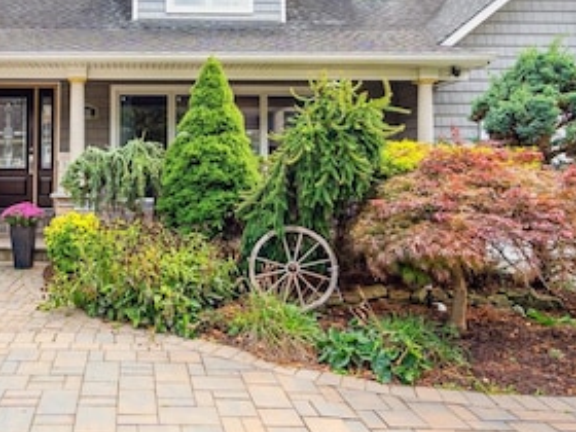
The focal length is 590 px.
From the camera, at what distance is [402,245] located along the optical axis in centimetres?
480

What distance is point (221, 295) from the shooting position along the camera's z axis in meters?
5.72

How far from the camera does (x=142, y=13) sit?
10.2 metres

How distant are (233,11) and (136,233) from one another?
601 centimetres

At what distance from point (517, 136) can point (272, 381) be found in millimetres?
5379

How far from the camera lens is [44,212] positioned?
358 inches

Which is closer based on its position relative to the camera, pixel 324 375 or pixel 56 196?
pixel 324 375

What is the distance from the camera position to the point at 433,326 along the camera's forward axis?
560 cm

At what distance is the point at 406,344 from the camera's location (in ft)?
16.2

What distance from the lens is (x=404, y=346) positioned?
195 inches

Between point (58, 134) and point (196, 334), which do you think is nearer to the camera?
point (196, 334)

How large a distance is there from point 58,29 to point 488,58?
7041 mm

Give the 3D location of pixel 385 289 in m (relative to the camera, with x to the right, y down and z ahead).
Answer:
(0.86, 0.67, 6.23)

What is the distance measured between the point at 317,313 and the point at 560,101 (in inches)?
181

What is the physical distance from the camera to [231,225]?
21.3 feet

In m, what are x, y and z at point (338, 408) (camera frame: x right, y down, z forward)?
(0.27, 1.21, 4.17)

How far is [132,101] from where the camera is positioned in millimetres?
10719

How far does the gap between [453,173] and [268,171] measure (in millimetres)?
1642

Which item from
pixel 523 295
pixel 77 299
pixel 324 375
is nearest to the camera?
pixel 324 375

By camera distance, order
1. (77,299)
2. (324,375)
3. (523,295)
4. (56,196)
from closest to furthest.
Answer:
(324,375), (77,299), (523,295), (56,196)

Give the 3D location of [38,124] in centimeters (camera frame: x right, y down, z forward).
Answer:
(-479, -172, 1058)

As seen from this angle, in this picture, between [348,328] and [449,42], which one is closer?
[348,328]

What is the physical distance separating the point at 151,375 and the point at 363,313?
2255 mm
